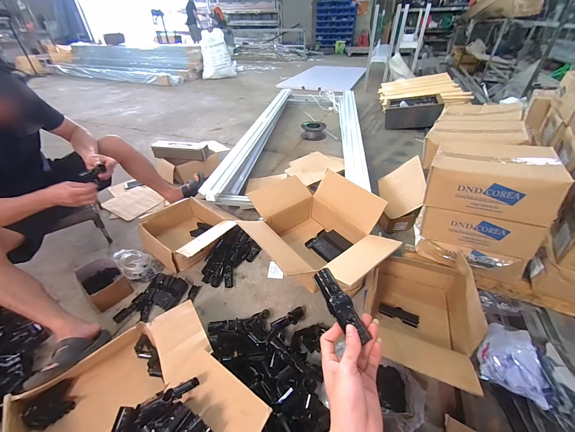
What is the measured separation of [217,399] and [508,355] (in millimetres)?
810

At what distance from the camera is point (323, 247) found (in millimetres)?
1033

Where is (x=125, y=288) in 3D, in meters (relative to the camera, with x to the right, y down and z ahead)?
(-0.658, 0.294, 1.027)

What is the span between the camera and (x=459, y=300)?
0.896 meters

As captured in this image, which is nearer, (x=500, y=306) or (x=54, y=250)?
(x=500, y=306)

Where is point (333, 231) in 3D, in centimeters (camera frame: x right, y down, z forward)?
(20.2, 6.7, 109.7)

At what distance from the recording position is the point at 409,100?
2.482 m

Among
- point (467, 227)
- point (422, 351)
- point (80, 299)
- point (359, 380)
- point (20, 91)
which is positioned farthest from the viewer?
point (80, 299)

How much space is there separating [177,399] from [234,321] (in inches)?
12.36

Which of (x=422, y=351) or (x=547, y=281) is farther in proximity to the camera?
(x=547, y=281)

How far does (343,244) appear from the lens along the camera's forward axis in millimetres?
1023

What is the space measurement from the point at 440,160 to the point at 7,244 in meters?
1.484

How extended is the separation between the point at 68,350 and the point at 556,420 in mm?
1348

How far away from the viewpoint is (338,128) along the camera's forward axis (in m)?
2.368

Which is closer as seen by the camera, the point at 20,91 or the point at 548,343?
the point at 548,343

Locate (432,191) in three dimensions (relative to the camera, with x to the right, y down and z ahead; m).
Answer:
(0.456, -0.079, 0.795)

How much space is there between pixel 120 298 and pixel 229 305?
438 mm

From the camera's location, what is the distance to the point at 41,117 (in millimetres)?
990

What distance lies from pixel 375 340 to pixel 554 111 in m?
1.351

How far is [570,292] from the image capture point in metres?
0.789

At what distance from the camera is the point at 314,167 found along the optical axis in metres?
1.604

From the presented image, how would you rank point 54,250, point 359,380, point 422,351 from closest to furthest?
point 359,380 → point 422,351 → point 54,250

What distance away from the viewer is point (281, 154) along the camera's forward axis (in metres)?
2.096
